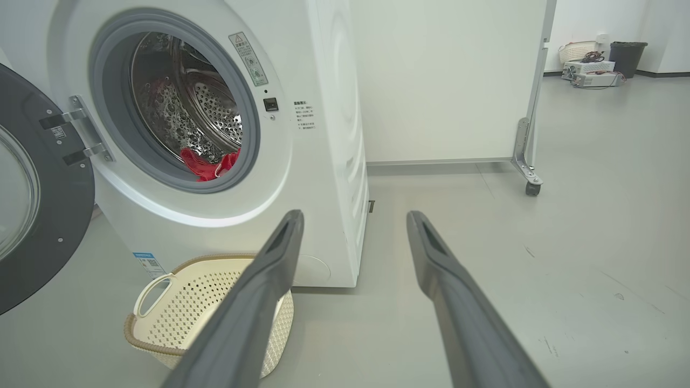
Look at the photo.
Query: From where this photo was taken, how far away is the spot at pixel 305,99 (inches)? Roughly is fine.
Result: approx. 16 in
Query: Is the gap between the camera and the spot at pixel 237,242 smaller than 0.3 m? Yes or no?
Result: no
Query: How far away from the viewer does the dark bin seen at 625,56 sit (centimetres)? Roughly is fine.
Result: approx. 200 cm
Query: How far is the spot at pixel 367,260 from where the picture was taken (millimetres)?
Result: approx. 767 mm
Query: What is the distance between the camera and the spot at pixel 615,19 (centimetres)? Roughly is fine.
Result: approx. 211 cm
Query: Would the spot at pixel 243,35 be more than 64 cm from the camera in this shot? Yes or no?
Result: no
